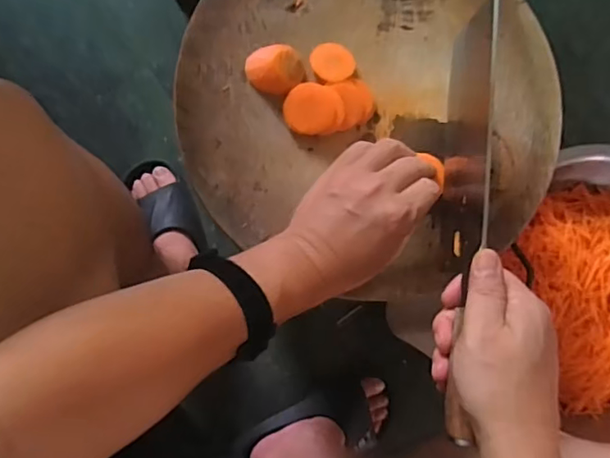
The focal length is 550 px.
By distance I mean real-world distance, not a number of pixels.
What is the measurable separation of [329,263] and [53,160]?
0.222 metres

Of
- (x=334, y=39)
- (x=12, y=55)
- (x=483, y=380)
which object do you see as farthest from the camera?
(x=12, y=55)

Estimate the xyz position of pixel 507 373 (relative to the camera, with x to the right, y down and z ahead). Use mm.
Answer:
(120, 86, 330)

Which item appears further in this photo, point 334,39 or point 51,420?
point 334,39

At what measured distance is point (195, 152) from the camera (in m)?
0.466

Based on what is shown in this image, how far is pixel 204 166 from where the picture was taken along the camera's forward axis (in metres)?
0.465

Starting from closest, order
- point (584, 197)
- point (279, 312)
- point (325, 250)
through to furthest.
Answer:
point (279, 312), point (325, 250), point (584, 197)

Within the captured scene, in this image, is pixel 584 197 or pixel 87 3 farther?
pixel 87 3

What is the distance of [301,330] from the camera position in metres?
0.887

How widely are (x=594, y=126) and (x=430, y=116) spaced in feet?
2.294

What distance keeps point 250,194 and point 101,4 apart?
0.617 metres

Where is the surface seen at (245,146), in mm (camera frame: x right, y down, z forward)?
(-52, -71, 470)

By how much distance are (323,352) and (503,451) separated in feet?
1.874

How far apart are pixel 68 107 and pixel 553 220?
0.730 meters

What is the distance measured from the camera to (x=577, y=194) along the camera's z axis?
72.4cm

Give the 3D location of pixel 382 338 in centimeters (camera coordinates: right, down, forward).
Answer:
(12.3, 17.5, 88.0)

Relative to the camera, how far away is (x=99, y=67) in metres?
0.879

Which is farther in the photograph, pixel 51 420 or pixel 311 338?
pixel 311 338

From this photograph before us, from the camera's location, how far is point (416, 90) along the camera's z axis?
0.497 meters

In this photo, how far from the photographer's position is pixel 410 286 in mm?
479

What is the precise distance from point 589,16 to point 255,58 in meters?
0.840

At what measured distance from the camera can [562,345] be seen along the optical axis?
26.61 inches

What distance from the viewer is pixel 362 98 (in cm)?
47.4
